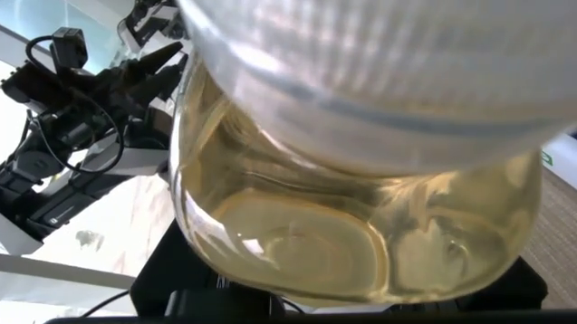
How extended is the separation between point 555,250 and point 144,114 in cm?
48.2

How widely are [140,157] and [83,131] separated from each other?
3.47 inches

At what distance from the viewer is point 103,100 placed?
41.4 cm

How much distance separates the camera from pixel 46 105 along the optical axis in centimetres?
39.7

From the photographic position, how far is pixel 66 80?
408mm

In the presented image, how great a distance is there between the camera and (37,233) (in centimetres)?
48.3

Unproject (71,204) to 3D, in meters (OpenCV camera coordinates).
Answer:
(-0.360, 0.070, 0.488)

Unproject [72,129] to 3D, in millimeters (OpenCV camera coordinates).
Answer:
(-304, -45, 416)

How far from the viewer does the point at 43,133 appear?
0.40 m

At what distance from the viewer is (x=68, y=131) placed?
0.41 meters

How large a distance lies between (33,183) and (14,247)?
12.0 centimetres

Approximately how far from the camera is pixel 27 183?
17.44 inches

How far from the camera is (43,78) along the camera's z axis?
39.0 cm

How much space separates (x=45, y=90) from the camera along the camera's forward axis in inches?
15.45

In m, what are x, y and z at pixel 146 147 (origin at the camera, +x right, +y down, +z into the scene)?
(-0.232, -0.025, 0.483)

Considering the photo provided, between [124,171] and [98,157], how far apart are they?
4.2 cm
